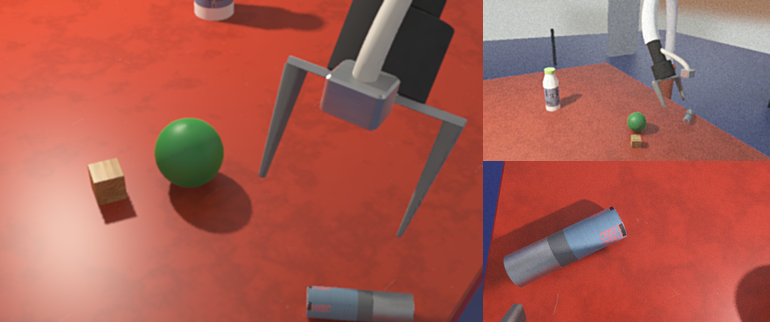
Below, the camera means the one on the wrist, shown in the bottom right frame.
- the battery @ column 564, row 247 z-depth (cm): 12.7
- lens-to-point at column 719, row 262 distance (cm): 15.4
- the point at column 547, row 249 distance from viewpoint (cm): 12.6
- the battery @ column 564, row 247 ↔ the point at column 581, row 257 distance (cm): 1.3
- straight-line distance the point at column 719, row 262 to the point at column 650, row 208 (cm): 5.9
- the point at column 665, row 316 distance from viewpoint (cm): 14.8
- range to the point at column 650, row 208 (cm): 15.5
